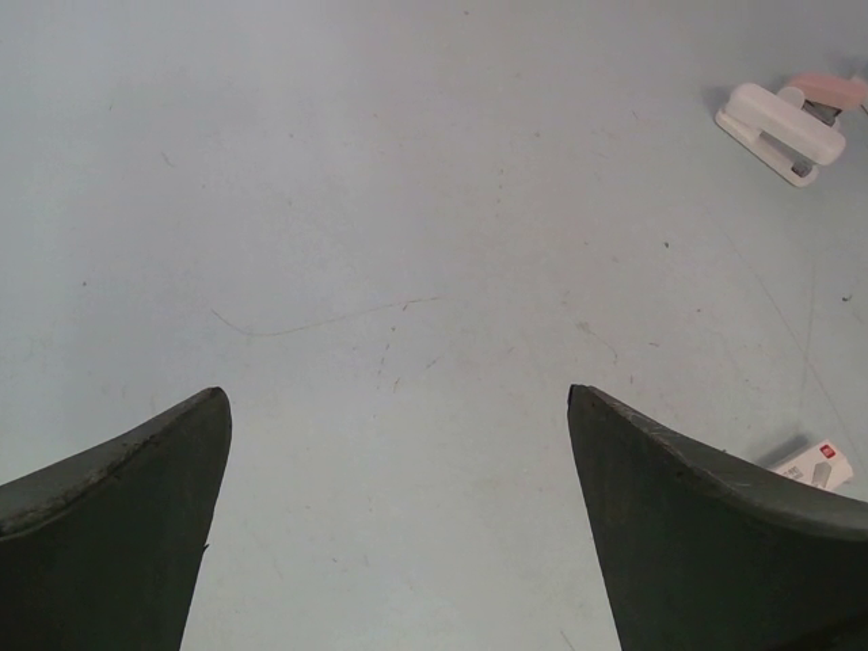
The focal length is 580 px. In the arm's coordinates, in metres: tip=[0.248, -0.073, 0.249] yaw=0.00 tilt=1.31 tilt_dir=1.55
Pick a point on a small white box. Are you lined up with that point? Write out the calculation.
Small white box: at (818, 467)
Going straight down, the gripper lands at: (363, 516)
Error right in the picture ≈ 0.312 m
Error up in the picture ≈ 0.032 m
Picture right, in the arm's axes = (cos(yaw), sin(yaw)) = (cos(0.00), sin(0.00)) = (1.000, 0.000)
Picture up, in the arm's axes = (-sin(yaw), cos(yaw)) = (0.000, 1.000)
Move = error right × picture right + error up × picture up = 0.312 × (1.000, 0.000) + 0.032 × (0.000, 1.000) = (0.312, 0.032) m
New position = tip + move = (0.248, -0.073) + (0.312, 0.032) = (0.560, -0.041) m
Distance to move = √(0.312² + 0.032²) = 0.314 m
Lined up (within 0.02 m)? 0.314 ≥ 0.02, so no
